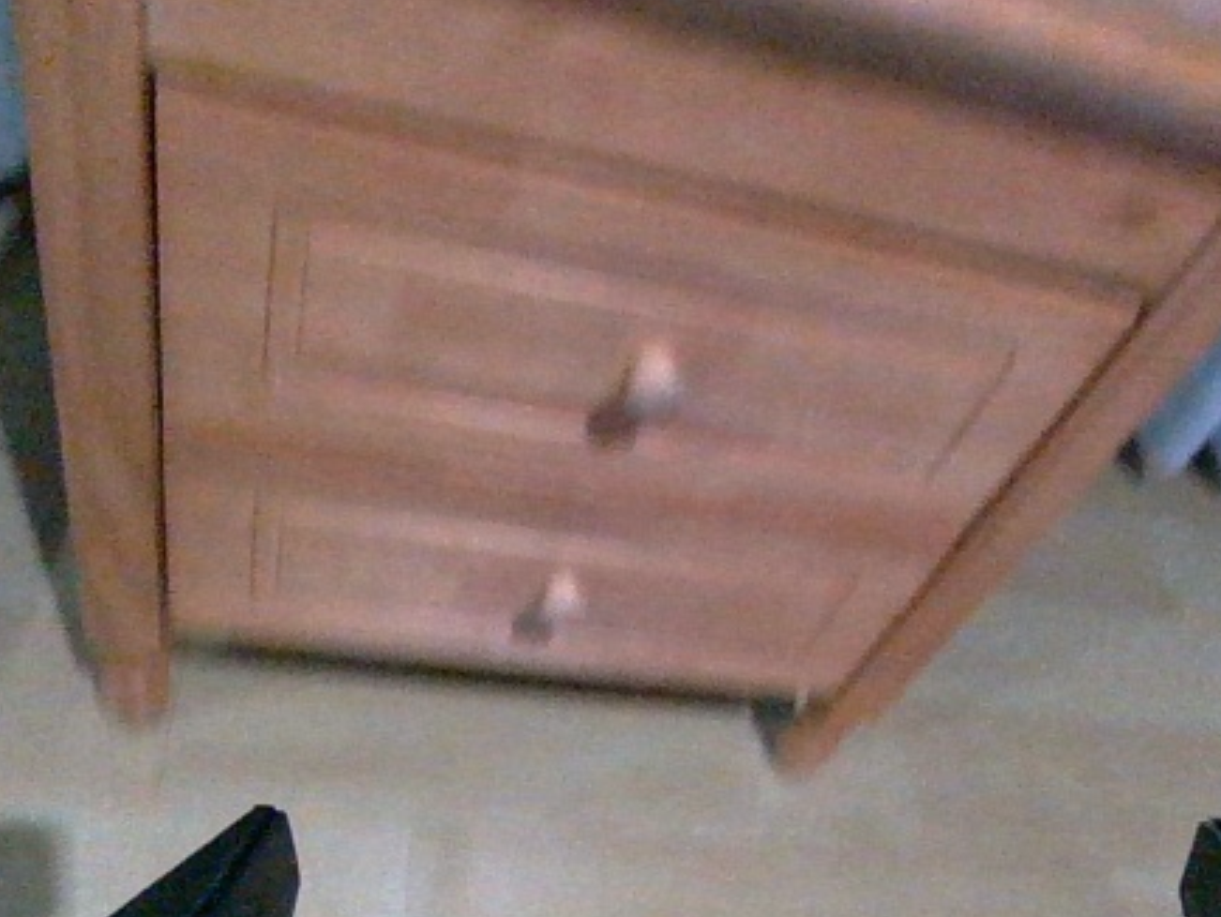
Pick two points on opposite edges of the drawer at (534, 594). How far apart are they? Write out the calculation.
Physical size ≈ 34.9 cm
Edge pixels: (171, 548), (871, 638)
Size in the image = √((871 − 171)² + (638 − 548)²) = 706 px
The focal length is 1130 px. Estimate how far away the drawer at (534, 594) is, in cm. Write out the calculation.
Depth = focal length × physical size / size in the image = 1130 × 34.9 / 706 = 55.9 cm
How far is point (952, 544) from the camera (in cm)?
52.5
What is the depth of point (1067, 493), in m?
0.495
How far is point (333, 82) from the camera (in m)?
0.324
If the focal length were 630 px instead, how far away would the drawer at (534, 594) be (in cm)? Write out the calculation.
Depth = focal length × physical size / size in the image = 630 × 34.9 / 706 = 31.1 cm
